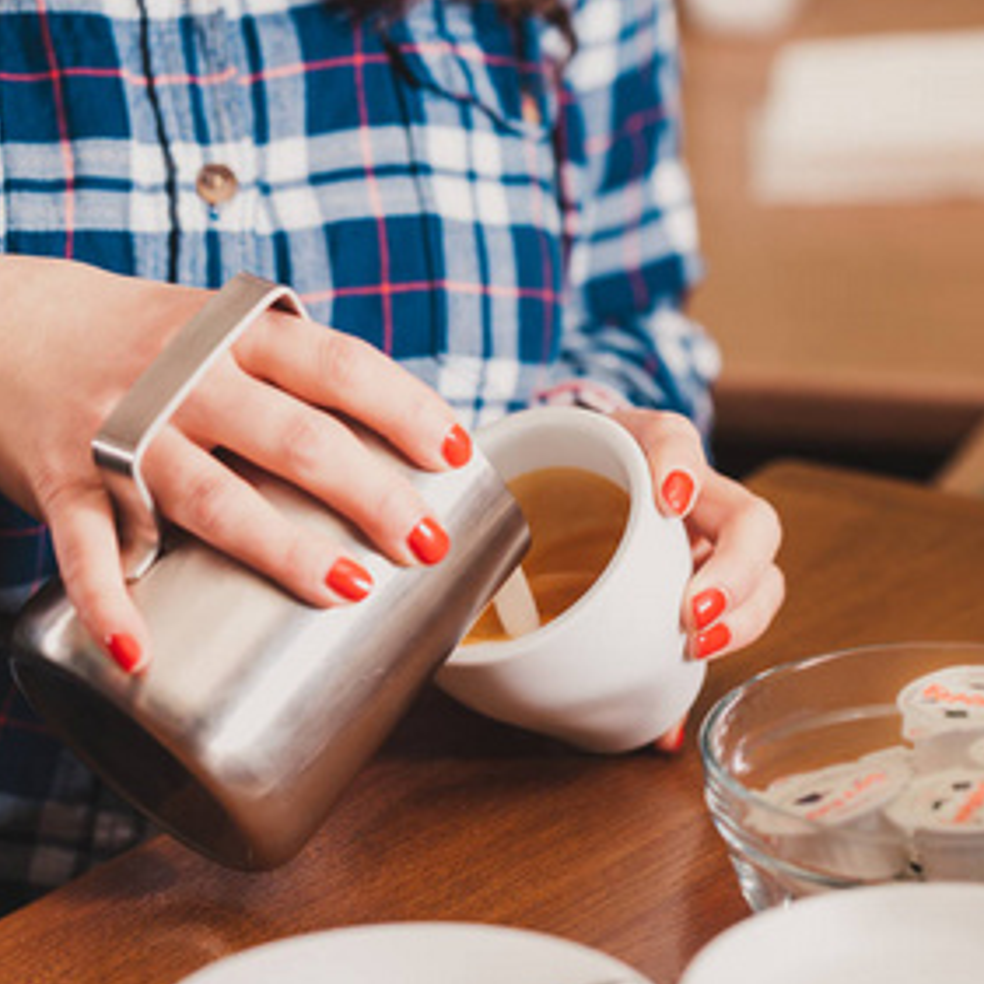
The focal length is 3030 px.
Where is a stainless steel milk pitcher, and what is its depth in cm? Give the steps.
Pixel: (250, 642)
Edge pixels: (152, 817), (369, 432)
Apparent size = sqrt((369 - 152)**2 + (817 - 432)**2) = 442 px
Actual size ~ 10.3 cm
Distance from the camera = focal length * actual size / apparent size = 3030 * 10.3 / 442 = 70.6 cm
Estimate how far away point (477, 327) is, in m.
1.016
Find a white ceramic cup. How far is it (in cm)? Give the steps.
Pixel: (611, 625)
Edge pixels: (590, 414), (593, 751)
Apparent size = sqrt((593 - 590)**2 + (751 - 414)**2) = 337 px
Actual size ~ 8.6 cm
Distance from the camera = focal length * actual size / apparent size = 3030 * 8.6 / 337 = 77.3 cm
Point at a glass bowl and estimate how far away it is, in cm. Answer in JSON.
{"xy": [912, 772], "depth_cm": 71.7}
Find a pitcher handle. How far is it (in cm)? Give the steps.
Pixel: (166, 400)
Edge pixels: (120, 562), (243, 274)
Apparent size = sqrt((243 - 120)**2 + (562 - 274)**2) = 313 px
Actual size ~ 7.1 cm
Distance from the camera = focal length * actual size / apparent size = 3030 * 7.1 / 313 = 68.7 cm
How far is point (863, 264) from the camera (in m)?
1.517
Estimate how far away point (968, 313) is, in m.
1.416
